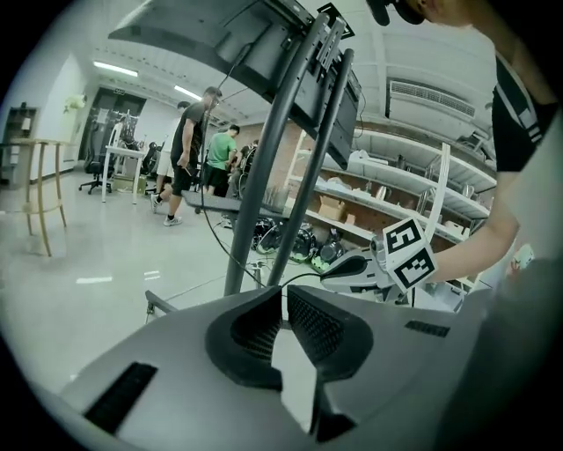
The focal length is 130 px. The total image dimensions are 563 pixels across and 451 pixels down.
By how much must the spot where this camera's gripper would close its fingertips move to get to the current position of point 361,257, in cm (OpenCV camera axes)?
(13.5, 0.8, 10.6)

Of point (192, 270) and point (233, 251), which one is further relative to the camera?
point (192, 270)

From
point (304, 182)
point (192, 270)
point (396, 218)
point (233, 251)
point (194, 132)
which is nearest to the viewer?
point (233, 251)

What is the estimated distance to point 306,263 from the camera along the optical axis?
1.615m

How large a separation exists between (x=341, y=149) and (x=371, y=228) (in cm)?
178.3

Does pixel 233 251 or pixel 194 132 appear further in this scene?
pixel 194 132

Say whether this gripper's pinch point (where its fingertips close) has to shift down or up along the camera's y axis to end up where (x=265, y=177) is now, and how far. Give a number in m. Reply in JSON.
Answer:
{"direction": "up", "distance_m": 0.165}

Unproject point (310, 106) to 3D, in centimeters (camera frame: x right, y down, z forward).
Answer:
(10.3, -43.9, 39.6)

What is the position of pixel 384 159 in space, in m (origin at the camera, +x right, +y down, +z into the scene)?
(1.656, -1.036, 1.721)

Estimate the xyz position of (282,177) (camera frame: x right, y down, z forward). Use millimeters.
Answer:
(7, -1035, 2875)

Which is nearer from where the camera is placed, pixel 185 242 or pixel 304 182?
pixel 304 182

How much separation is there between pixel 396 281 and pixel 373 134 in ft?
6.519

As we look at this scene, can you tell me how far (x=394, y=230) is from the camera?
172 millimetres

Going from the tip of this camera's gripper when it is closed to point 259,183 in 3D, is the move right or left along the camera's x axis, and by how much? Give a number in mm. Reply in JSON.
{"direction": "left", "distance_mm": 61}

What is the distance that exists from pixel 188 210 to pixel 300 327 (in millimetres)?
2551

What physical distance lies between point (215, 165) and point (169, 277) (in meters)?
1.856

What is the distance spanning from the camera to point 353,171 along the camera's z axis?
190.4 cm

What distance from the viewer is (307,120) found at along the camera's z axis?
1.416ft

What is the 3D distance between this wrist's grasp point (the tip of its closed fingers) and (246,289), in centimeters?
91.3

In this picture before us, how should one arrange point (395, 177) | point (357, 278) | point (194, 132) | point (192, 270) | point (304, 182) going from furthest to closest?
point (395, 177), point (194, 132), point (192, 270), point (304, 182), point (357, 278)

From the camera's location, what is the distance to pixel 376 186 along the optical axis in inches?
72.81

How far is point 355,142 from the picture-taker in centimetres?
172.0

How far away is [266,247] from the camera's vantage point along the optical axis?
1444 millimetres

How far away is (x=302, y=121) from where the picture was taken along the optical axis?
45.1cm

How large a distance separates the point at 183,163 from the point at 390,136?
2339 millimetres

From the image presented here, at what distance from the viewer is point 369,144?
160.7 cm

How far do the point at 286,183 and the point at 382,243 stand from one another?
6.330 ft
